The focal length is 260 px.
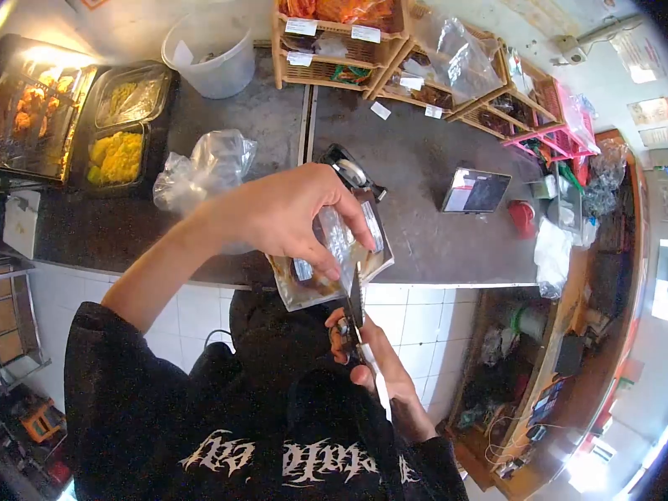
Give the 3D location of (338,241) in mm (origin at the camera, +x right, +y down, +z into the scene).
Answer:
(4, -9, 242)

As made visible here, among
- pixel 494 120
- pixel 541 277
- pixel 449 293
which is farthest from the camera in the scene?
pixel 449 293

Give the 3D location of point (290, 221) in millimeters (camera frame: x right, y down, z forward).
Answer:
(-32, -21, 188)

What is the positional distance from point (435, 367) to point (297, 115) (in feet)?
6.332

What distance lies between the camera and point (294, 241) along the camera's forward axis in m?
0.194

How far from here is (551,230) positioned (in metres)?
0.837

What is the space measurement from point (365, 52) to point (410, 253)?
24.95 inches

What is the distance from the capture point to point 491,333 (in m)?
1.583

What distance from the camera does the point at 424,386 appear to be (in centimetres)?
179.4

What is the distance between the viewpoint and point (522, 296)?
146.8cm

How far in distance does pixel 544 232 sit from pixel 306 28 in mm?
1142

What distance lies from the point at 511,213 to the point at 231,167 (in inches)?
40.01

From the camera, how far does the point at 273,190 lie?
0.179m

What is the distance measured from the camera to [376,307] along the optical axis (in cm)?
168.5

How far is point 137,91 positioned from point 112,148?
0.212 meters

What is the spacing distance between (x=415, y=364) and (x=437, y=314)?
0.429 m

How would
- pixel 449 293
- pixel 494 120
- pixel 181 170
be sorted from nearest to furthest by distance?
pixel 181 170, pixel 494 120, pixel 449 293

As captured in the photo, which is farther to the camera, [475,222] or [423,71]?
[475,222]

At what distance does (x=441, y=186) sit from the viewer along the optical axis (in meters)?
0.792

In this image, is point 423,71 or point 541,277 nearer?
point 423,71

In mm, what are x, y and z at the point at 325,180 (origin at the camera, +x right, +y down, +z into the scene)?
(-6, -54, 194)

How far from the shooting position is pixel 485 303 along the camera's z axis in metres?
1.632

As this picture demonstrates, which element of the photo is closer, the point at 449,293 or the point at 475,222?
the point at 475,222
